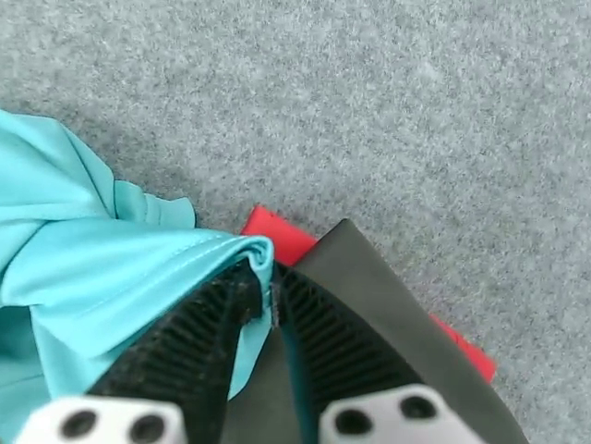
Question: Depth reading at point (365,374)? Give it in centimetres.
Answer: Approx. 8.8 cm

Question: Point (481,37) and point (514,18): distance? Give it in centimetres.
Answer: Approx. 2.3 cm

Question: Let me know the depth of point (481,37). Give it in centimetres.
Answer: Approx. 23.1 cm

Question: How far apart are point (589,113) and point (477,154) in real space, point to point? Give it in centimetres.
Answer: Approx. 7.5 cm

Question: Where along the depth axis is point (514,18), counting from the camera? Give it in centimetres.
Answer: Approx. 23.3 cm

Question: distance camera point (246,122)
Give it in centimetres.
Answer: Approx. 22.0 cm

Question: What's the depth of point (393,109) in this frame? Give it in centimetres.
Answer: Approx. 22.9 cm

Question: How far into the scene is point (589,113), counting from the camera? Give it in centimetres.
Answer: Approx. 24.7 cm

